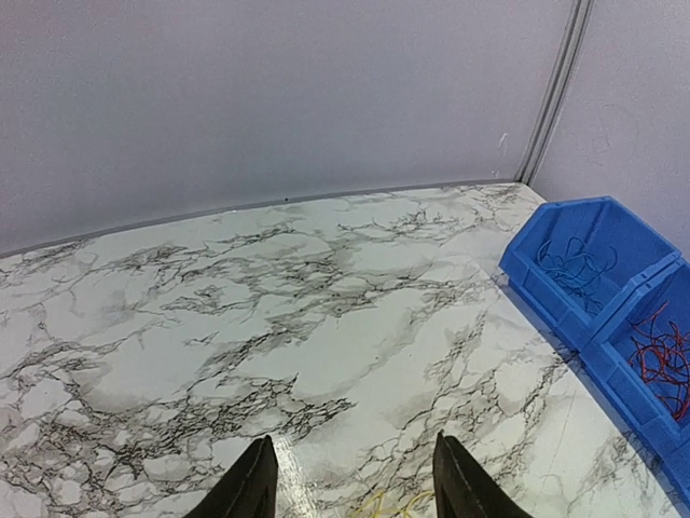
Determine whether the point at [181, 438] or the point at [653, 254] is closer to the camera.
point at [181, 438]

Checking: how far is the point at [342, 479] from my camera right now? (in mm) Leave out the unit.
245

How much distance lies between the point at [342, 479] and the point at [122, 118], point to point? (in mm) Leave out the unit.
459

